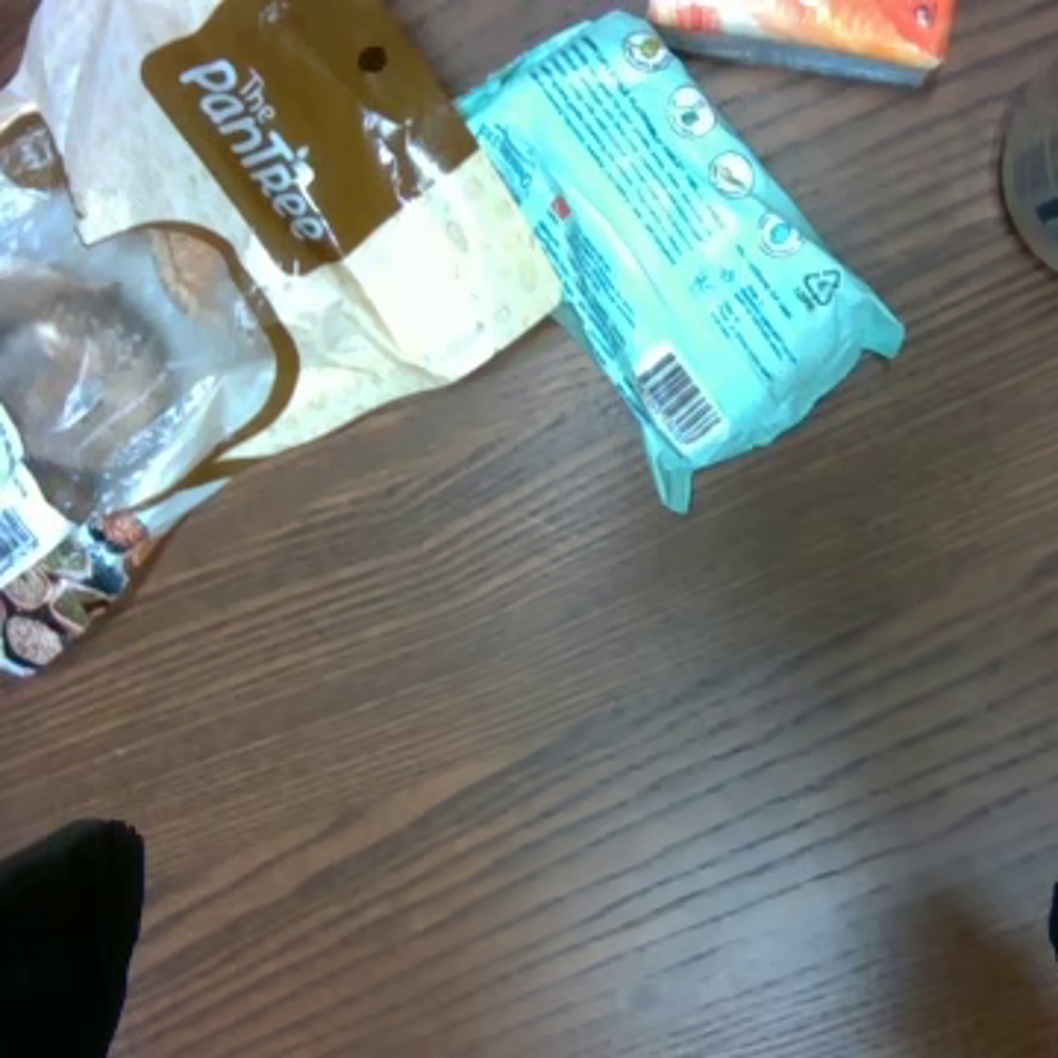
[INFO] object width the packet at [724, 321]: 63 mm.
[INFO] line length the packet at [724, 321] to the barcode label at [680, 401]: 24 mm.
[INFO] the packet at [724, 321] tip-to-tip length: 119 mm.
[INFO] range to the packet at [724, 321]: 251 mm.
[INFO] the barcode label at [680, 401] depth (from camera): 259 mm.
